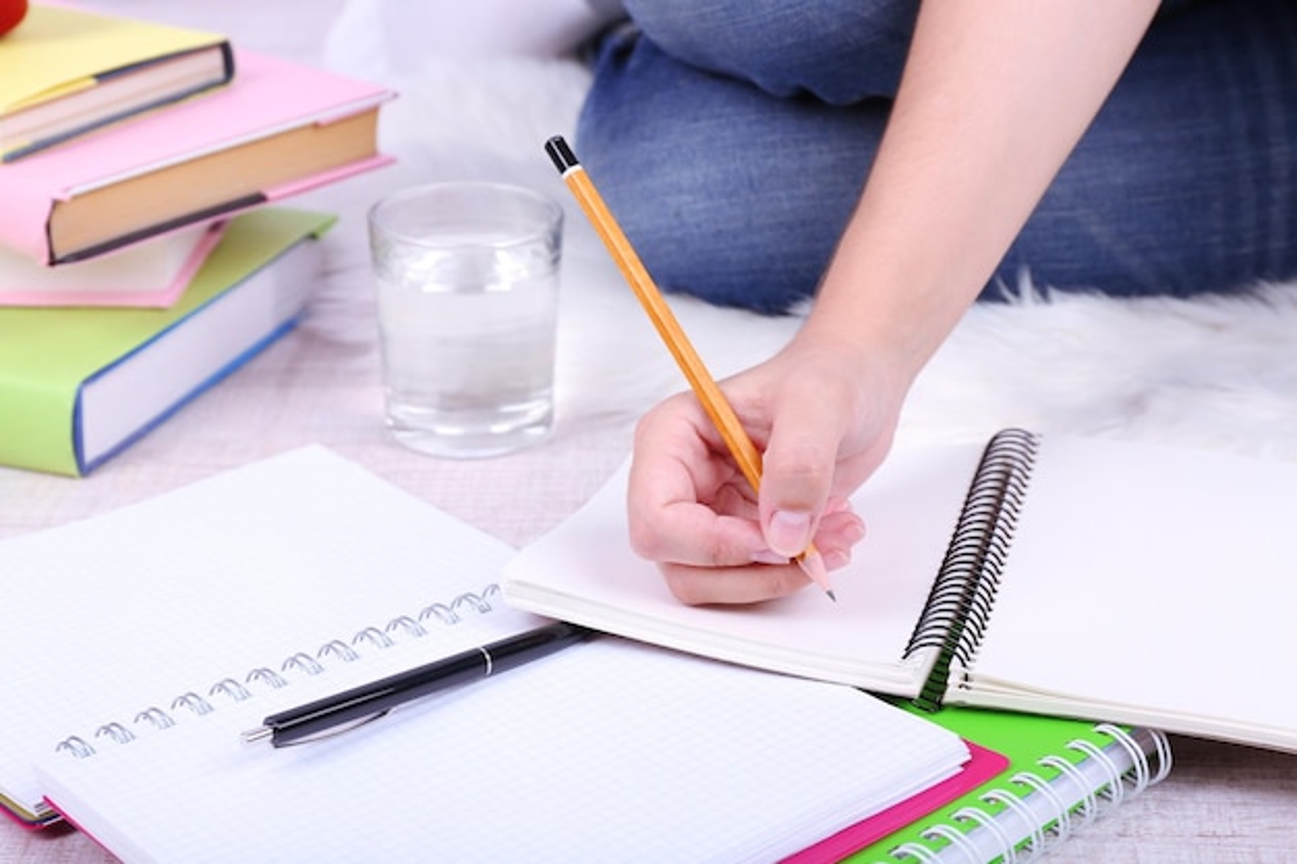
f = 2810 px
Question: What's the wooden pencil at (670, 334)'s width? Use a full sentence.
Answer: The true width of the wooden pencil at (670, 334) is 0.7 cm.

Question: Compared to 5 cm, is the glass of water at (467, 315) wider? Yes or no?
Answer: Yes.

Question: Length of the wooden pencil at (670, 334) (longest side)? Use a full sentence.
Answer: The physical length of the wooden pencil at (670, 334) comes to roughly 16.9 cm.

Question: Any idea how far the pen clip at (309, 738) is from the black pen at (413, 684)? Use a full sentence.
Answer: The vector from the pen clip at (309, 738) to the black pen at (413, 684) has a length of 3.6 cm.

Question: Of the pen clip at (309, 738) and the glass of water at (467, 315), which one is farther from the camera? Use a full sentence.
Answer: When the glass of water at (467, 315) and the pen clip at (309, 738) are compared by camera distance, the farther is the glass of water.

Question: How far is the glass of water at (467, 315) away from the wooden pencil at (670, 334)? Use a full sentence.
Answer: Between the glass of water at (467, 315) and the wooden pencil at (670, 334), the distance is 17.9 cm.

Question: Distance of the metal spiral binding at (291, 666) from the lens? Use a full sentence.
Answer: The distance from the camera to the metal spiral binding at (291, 666) is 85.4 cm.

